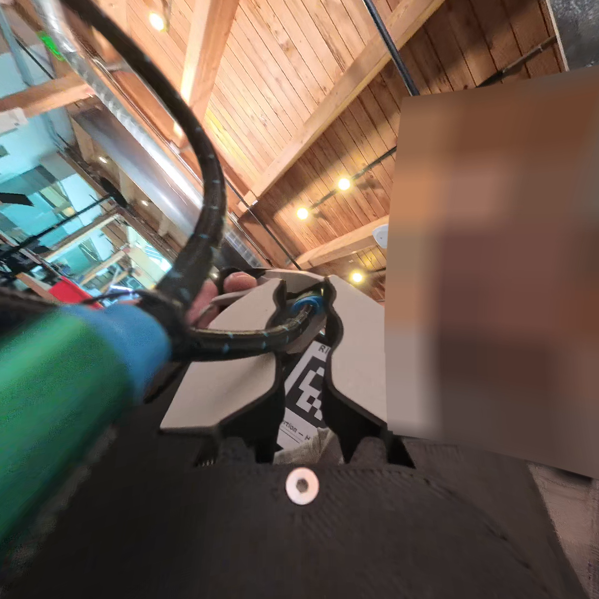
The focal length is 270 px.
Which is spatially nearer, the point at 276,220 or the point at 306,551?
the point at 306,551

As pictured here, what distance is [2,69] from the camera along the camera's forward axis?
459.2cm

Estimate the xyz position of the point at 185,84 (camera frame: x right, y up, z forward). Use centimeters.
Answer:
(-124.0, 235.8, 295.7)

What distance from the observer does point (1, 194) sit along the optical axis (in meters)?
2.602

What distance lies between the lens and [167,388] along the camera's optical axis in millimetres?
72

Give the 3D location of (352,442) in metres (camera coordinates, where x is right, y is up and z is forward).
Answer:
(0.015, -0.041, 0.075)

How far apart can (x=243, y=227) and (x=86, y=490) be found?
4.706 m

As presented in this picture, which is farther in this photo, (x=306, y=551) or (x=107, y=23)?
(x=107, y=23)

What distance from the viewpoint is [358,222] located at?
11.036 ft

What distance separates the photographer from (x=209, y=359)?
6.5 cm

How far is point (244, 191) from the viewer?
4323 mm

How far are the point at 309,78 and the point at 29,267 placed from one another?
16.290 feet

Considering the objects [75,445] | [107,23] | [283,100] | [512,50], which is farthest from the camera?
[283,100]

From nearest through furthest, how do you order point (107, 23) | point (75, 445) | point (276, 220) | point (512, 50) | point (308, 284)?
point (75, 445) → point (107, 23) → point (308, 284) → point (512, 50) → point (276, 220)

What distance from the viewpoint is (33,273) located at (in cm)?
480.2

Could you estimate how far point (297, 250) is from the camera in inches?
177.39

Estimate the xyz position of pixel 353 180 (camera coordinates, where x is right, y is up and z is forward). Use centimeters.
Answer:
(59.2, 129.0, 285.9)

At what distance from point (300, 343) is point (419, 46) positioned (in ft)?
8.912

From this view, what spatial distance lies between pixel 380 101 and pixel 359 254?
1.764 m

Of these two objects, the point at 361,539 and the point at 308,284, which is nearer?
the point at 361,539

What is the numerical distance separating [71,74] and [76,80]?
85mm

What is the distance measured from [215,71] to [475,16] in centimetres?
256.1

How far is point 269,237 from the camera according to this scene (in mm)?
4517
